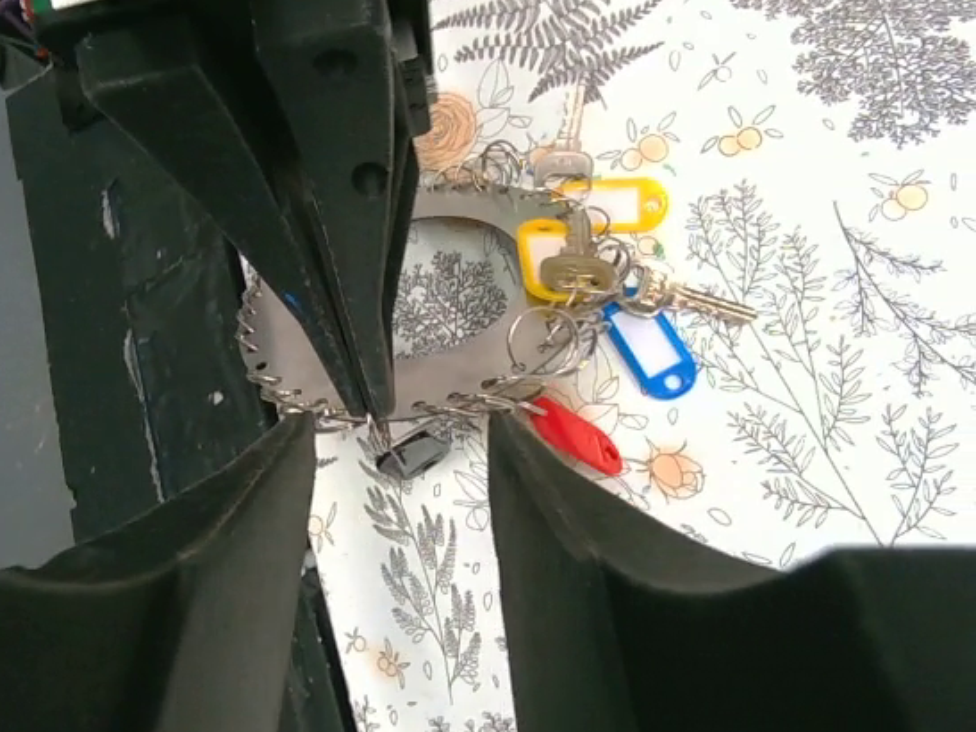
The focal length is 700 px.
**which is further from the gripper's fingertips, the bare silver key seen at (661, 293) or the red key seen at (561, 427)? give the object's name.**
the bare silver key

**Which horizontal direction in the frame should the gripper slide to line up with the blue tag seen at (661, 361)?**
right

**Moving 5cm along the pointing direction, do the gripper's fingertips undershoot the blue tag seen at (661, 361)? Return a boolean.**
true

